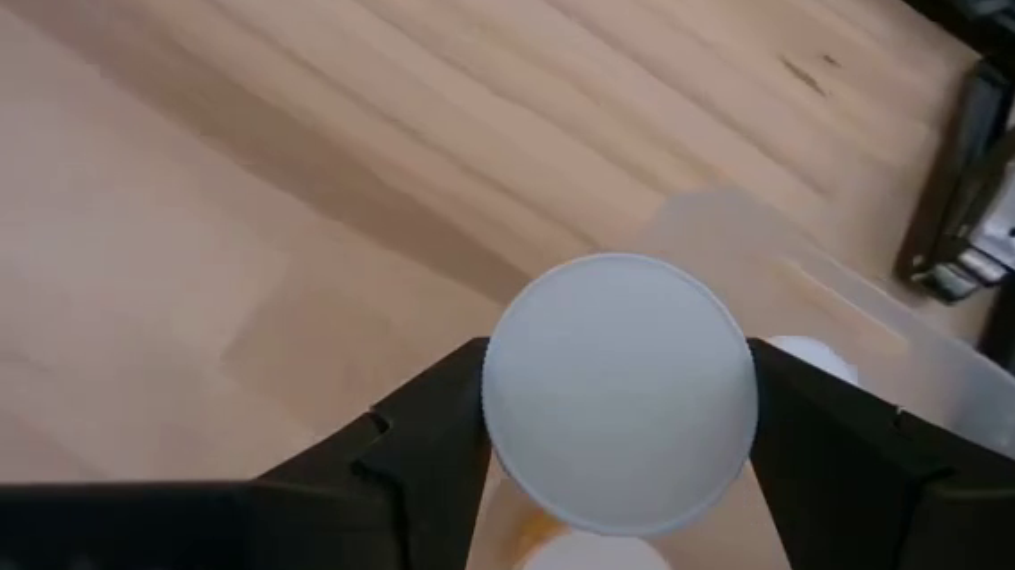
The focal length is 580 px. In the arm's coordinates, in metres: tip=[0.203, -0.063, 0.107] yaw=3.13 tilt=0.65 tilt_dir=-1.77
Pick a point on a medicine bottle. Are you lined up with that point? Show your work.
Medicine bottle: at (619, 393)
Spot straight below the gripper: (623, 361)
Offset right in the image: about -0.005 m
Offset up in the image: about -0.007 m
Image right, in the arm's axes = (cos(yaw), sin(yaw)) = (cos(3.13), sin(3.13)) = (-1.000, 0.012)
Image up, in the arm's axes = (-sin(yaw), cos(yaw)) = (-0.012, -1.000)
Move = offset right * image right + offset up * image up = -0.005 * (-1.000, 0.012) + (-0.007) * (-0.012, -1.000) = (0.005, 0.007) m
Goal = tip + move = (0.203, -0.063) + (0.005, 0.007) = (0.208, -0.056) m
Distance to move = sqrt(0.005^2 + 0.007^2) = 0.009 m
Lined up (within 0.02 m)? 0.009 < 0.02, so yes
